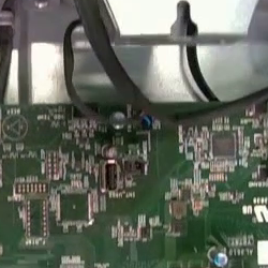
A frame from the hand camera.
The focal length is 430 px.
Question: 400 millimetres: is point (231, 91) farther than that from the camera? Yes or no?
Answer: No.

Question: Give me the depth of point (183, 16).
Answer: About 138 millimetres.

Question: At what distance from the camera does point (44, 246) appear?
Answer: Close to 202 millimetres.

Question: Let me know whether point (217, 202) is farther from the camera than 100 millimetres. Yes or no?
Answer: Yes.

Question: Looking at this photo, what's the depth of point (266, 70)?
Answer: Approximately 244 millimetres.

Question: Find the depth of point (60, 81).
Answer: I'd estimate 223 millimetres.

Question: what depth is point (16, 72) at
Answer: Roughly 220 millimetres.

